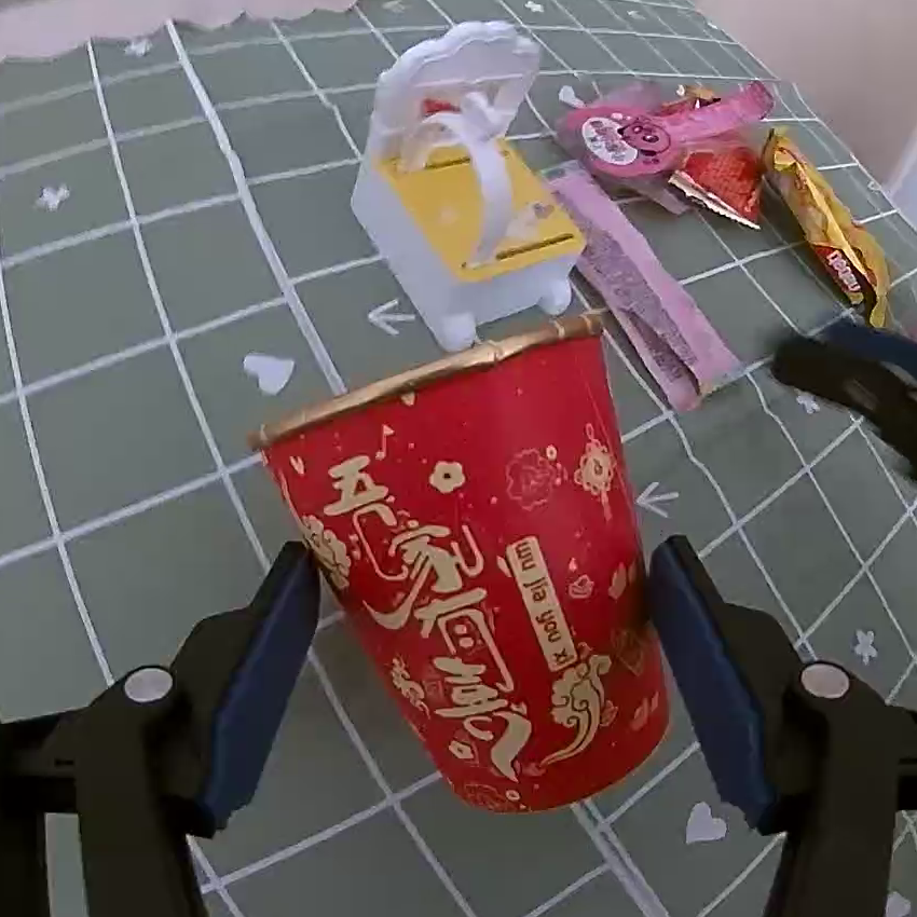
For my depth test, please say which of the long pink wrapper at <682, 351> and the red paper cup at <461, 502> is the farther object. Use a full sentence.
When the long pink wrapper at <682, 351> and the red paper cup at <461, 502> are compared by camera distance, the farther is the long pink wrapper.
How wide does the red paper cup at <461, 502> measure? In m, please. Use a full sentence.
A gripper closing on the red paper cup at <461, 502> needs an opening of about 0.050 m.
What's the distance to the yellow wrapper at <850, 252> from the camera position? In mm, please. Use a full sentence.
From where the picture was taken, the yellow wrapper at <850, 252> is about 282 mm away.
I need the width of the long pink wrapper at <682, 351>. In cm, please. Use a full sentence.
The long pink wrapper at <682, 351> has a width of 2.6 cm.
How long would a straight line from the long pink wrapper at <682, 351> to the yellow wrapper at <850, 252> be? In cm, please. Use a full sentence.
From the long pink wrapper at <682, 351> to the yellow wrapper at <850, 252> it is 12.8 cm.
